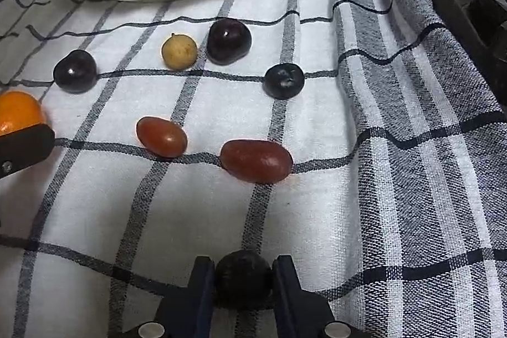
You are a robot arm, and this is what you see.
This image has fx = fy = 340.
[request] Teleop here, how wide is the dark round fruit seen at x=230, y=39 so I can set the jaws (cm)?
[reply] 2.7cm.
